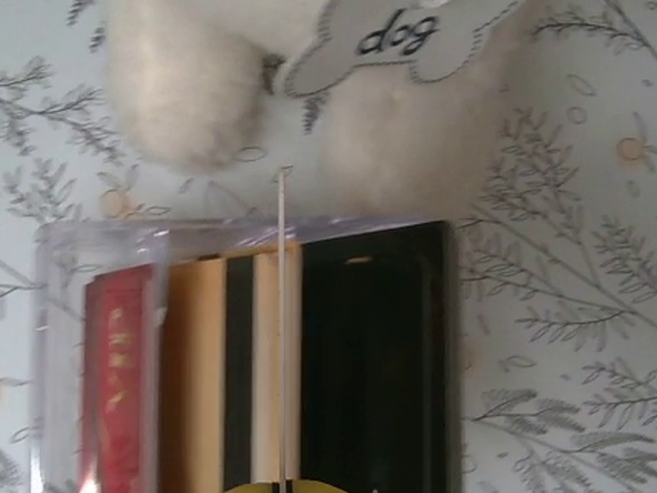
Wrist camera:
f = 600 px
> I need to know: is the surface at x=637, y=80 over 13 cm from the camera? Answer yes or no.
yes
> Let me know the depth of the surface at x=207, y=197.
approximately 20.7 cm
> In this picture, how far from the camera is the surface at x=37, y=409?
approximately 18.9 cm
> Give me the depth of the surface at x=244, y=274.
approximately 14.8 cm
